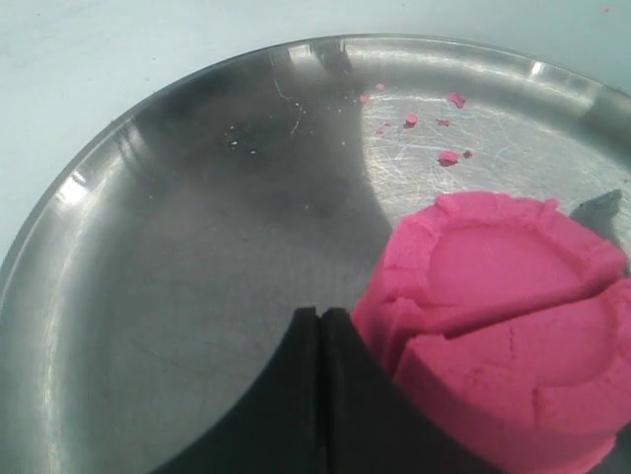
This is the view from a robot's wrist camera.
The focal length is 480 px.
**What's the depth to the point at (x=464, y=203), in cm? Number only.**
13.7

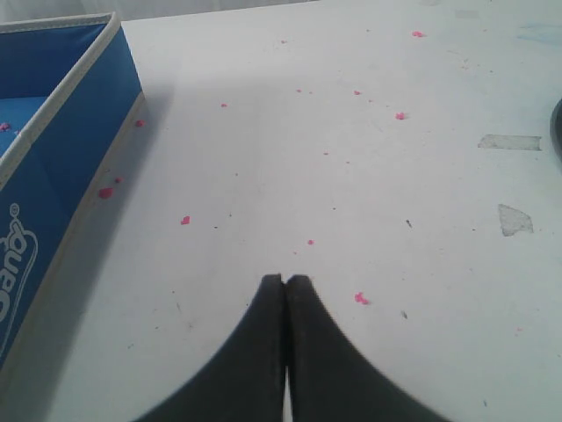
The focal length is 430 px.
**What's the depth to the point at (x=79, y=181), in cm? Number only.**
34.7

